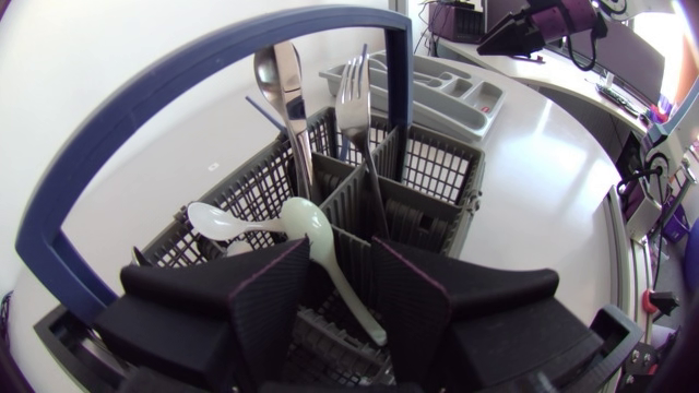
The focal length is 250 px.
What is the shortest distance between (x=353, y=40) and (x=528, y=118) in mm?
796

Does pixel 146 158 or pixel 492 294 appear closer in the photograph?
pixel 492 294

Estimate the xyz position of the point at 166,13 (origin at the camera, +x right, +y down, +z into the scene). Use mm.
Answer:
(-402, -383, 373)

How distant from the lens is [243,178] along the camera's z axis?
0.610 feet

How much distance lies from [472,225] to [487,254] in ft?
0.14

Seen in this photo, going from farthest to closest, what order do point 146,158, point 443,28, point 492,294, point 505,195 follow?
point 443,28, point 146,158, point 505,195, point 492,294

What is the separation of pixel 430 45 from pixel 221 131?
1250 mm

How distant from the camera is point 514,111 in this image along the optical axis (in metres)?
0.46

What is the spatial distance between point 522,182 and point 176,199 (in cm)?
52.4

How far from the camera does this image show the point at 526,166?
31.9 centimetres

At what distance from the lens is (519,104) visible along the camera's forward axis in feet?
1.61

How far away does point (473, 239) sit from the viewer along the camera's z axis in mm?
240

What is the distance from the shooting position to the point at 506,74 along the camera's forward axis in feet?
2.25

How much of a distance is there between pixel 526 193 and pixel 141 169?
0.69 m

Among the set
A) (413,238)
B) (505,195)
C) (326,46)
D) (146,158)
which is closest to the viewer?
(413,238)

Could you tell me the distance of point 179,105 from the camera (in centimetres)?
51.5

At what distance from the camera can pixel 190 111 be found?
0.55 metres

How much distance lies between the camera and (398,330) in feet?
0.23

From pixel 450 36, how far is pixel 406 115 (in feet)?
3.81

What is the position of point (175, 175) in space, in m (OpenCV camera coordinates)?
(-0.288, -0.005, 0.367)

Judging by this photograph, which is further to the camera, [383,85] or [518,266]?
[383,85]

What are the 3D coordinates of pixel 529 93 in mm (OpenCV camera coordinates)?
(574, -256, 553)

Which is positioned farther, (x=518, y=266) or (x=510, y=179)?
(x=510, y=179)
